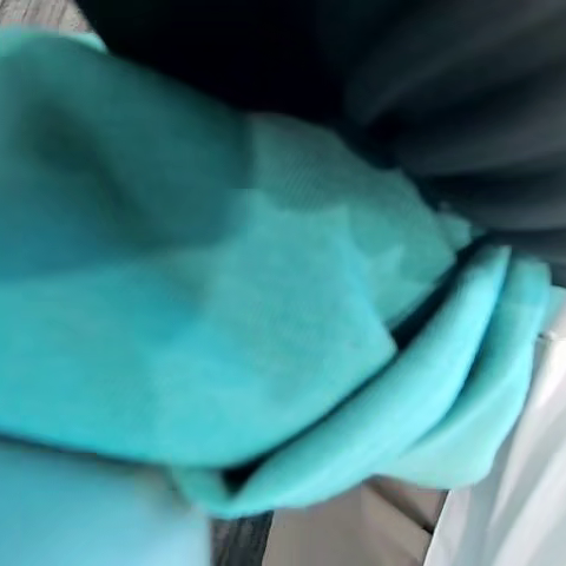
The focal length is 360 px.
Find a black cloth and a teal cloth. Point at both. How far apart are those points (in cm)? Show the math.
Black cloth: at (544, 117), depth ≈ 5.4 cm
Teal cloth: at (185, 276), depth ≈ 6.2 cm
Gap across the image ≈ 6.2 cm
Depth gap = 6.2 − 5.4 = 0.8 cm
Straight-line distance = √(gap across the image² + depth gap²) = √(6.2² + 0.8²) = 6.3 cm
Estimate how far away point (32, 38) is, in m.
0.060
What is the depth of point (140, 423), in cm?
6.5
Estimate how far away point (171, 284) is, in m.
0.062
